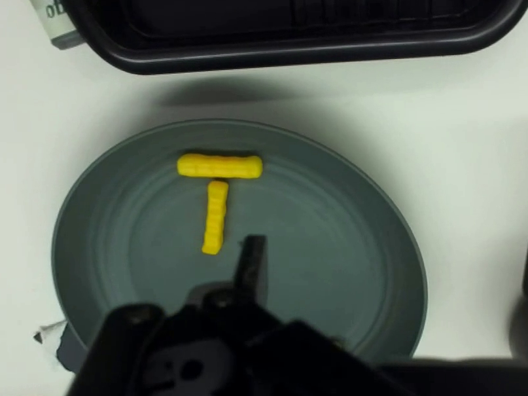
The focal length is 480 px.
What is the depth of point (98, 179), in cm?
29.8
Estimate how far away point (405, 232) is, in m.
0.29
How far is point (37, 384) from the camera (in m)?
0.43
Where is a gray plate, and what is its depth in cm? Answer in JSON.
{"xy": [344, 260], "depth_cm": 33.5}
